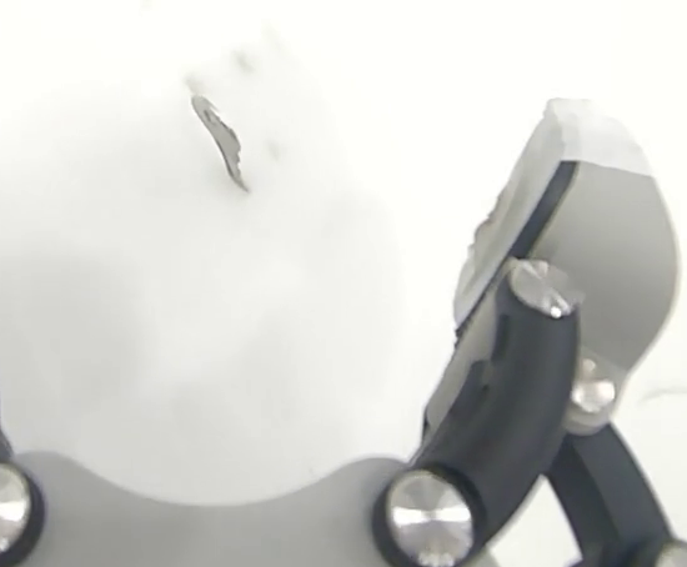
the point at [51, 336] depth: 149 millimetres.
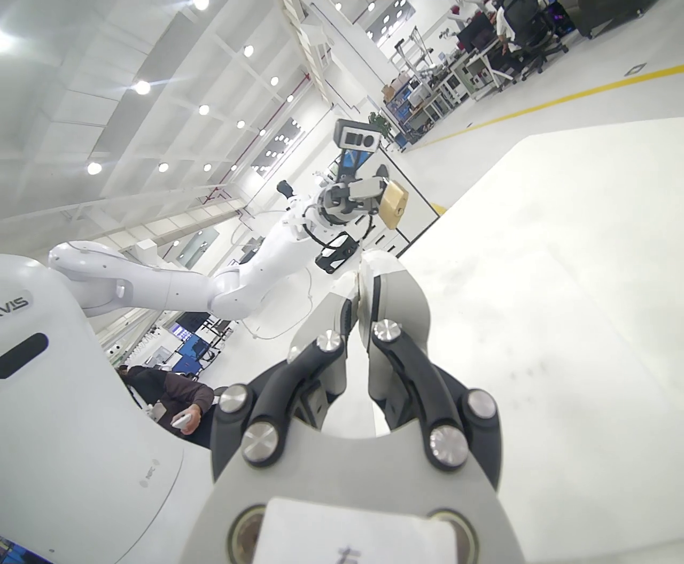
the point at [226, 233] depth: 6142 millimetres.
